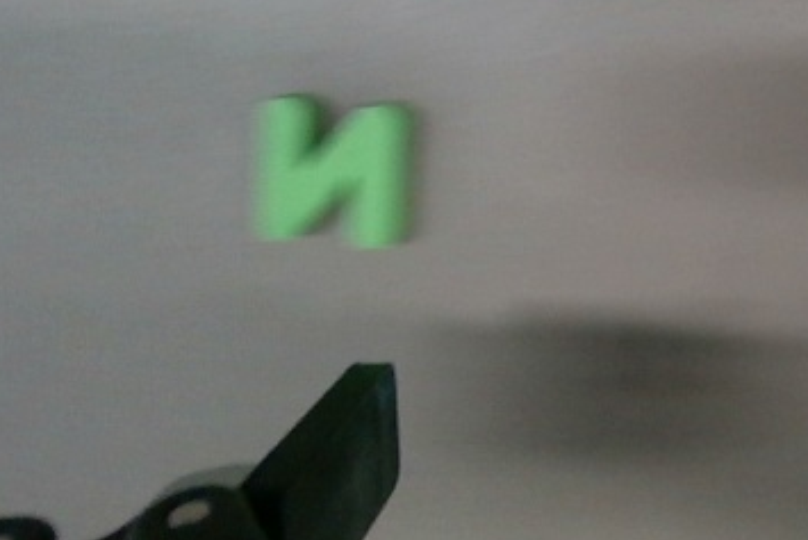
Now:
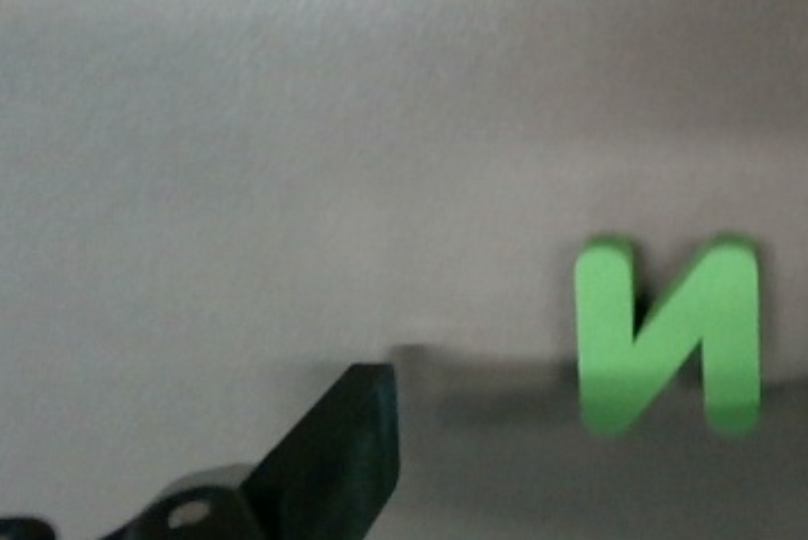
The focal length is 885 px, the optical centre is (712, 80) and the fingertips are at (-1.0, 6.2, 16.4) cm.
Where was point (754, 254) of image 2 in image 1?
[408, 115]
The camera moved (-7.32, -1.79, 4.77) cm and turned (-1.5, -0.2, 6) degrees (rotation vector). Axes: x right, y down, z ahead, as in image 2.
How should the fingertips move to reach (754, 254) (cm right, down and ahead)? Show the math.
Match in image 1: (408, 115)
Lens distortion: small
Corrected for the turn = (408, 115) rotated by (1.5, 0.2, -6) degrees = (416, 123)
Parallax in x = 416 − 754 = -338 px
Pixels from centre = 416 − 712 = -296 px
Depth = (focal length × move right − pixels from centre × move ahead) / parallax = (885 × (-7.32) − (-296) × 4.77) / (-338) = (-6478.2 − (-1411.92)) / (-338) = -5066.28 / (-338) = 15.0 cm
Right of the camera = (x − centre x) × depth / focal length = (754 − 712) × 15.0 / 885 = 0.7 cm
Down from the camera = (y − centre y) × depth / focal length = (254 − 80) × 15.0 / 885 = 2.9 cm
Offset = (right, down, depth) − fingertips = (0.7, 2.9, 15.0) − (-1.0, 6.2, 16.4) = (1.7, -3.3, -1.4) cm
Would the fingertips close on that exact spot? no
